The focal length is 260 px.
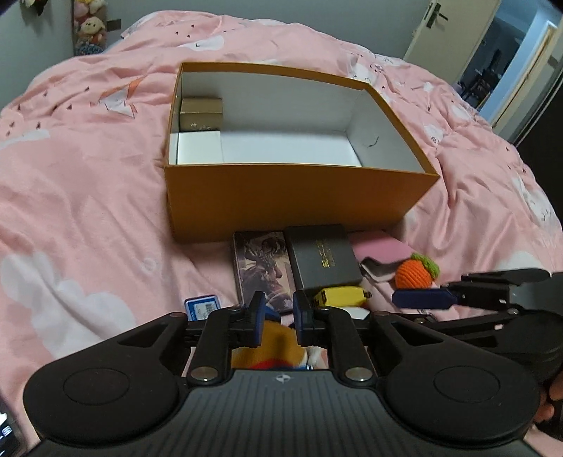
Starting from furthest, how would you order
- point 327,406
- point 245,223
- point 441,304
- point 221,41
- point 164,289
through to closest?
point 221,41 → point 245,223 → point 164,289 → point 441,304 → point 327,406

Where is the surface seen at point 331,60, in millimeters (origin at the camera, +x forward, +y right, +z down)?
(489, 112, -393)

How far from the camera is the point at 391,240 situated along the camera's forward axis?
1.072ft

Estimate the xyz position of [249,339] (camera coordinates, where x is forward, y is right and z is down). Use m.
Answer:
(0.096, -0.013, 0.041)

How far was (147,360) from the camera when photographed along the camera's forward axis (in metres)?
0.060

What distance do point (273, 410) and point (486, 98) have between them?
4.476 meters

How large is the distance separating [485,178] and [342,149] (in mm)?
256

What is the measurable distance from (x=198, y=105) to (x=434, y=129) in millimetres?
590

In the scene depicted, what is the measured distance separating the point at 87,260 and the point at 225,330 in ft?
0.535

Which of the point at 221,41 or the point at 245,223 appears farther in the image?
the point at 221,41

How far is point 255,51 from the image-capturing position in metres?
0.470

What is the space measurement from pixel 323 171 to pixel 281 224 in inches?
3.27

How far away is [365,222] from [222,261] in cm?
18.3

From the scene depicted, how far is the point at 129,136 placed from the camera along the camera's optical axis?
290mm

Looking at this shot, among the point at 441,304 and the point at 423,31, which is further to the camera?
the point at 423,31

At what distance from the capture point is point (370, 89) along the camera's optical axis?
36.4cm

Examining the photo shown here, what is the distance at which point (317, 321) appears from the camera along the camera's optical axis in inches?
4.09

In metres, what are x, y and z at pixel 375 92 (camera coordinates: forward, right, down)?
(0.356, 0.149, -0.227)

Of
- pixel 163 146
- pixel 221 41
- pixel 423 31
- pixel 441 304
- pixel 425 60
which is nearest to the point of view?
pixel 441 304

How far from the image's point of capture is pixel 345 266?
0.280 metres

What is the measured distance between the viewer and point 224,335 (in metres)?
0.083

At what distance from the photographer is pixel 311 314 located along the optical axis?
0.352 feet

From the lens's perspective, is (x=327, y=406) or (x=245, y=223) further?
(x=245, y=223)
